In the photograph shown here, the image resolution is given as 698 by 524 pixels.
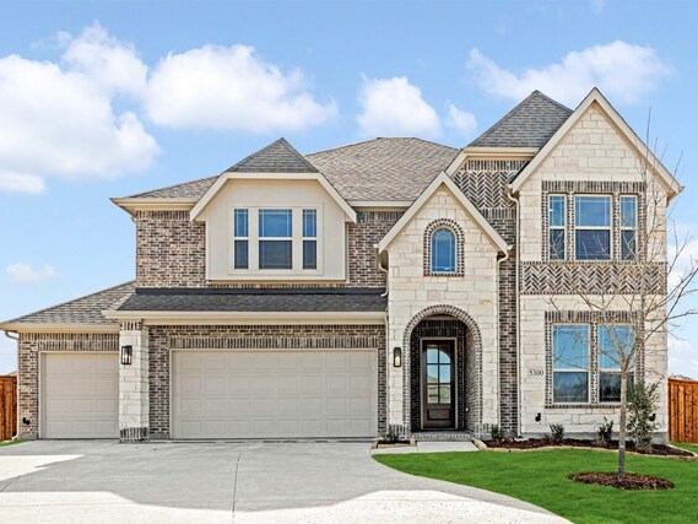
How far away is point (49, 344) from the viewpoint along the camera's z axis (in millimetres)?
21950

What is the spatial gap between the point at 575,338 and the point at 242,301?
26.3 ft

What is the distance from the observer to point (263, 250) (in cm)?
2183

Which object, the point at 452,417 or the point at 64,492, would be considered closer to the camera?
the point at 64,492

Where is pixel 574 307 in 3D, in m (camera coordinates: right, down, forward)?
(5.26, 1.06, 20.16)

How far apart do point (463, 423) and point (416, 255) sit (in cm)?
487

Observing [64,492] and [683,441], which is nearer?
[64,492]

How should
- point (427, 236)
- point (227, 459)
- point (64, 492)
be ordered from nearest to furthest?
1. point (64, 492)
2. point (227, 459)
3. point (427, 236)

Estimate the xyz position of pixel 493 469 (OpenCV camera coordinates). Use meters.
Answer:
(2.58, 3.70, 15.42)

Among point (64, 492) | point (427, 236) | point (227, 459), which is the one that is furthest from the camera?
point (427, 236)

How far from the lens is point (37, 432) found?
72.4 feet

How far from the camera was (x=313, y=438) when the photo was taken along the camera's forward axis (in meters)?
21.1

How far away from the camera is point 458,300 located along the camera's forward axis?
65.0ft

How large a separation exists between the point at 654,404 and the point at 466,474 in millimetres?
7157

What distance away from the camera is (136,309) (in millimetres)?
20411

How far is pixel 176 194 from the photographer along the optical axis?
22.2m

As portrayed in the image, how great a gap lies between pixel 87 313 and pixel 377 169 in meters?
8.92

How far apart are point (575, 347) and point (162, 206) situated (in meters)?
10.8

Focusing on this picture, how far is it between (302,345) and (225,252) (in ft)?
10.1

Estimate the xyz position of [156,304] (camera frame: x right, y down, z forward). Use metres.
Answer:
(-4.69, 1.05, 20.92)

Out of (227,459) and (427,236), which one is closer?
(227,459)

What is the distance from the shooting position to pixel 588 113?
2049 centimetres

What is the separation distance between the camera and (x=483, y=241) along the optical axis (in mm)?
19830
